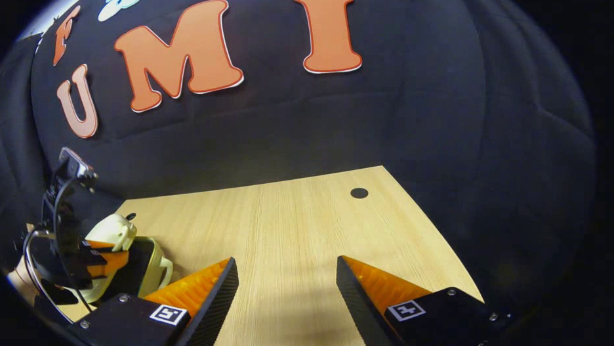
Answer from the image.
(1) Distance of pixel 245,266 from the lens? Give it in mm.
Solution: 393
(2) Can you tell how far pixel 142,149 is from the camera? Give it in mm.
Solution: 523
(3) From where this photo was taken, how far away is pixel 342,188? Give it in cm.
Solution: 59.3
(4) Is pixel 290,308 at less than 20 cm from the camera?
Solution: no
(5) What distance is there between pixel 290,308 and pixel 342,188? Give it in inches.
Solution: 15.2
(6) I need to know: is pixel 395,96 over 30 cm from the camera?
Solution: yes
